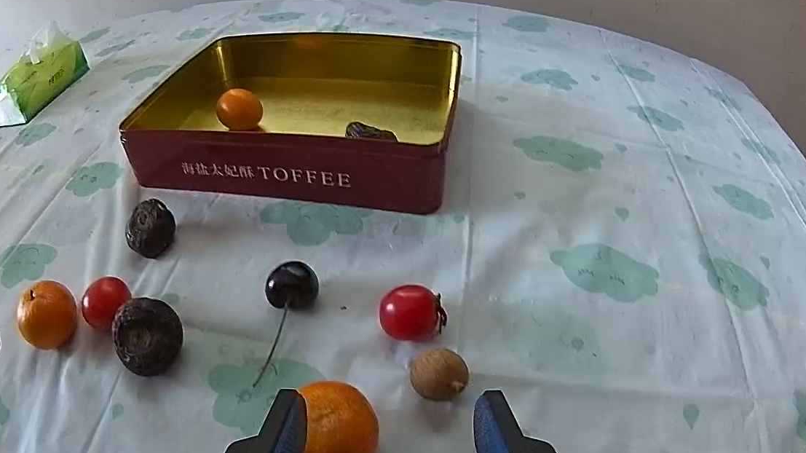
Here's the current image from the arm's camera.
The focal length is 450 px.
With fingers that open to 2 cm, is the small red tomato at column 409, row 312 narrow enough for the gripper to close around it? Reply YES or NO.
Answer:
NO
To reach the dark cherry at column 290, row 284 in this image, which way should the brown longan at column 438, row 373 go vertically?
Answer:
up
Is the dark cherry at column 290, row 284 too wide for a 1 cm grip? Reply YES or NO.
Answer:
YES
